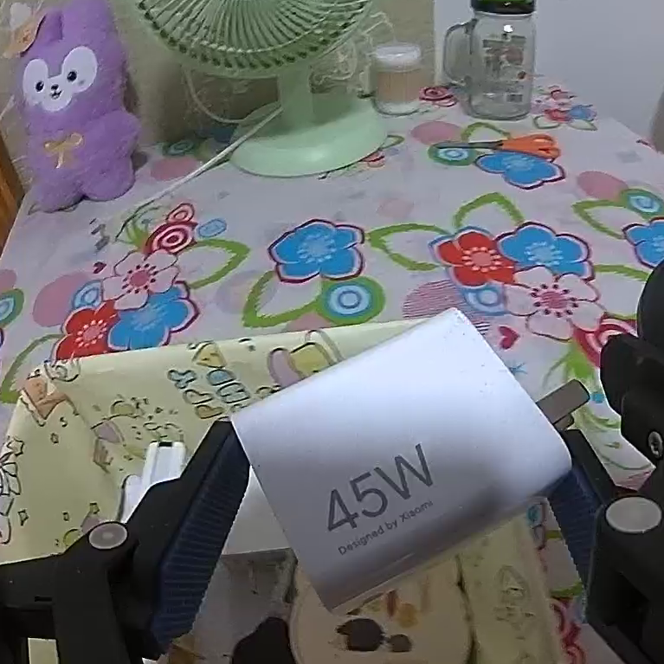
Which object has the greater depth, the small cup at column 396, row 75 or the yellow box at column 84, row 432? small cup
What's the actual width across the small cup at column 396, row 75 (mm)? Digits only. 62
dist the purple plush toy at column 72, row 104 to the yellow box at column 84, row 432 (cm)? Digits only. 38.0
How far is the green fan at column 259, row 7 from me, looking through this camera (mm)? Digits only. 358
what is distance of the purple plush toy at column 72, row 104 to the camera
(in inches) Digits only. 17.3
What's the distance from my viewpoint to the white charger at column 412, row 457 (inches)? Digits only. 3.8
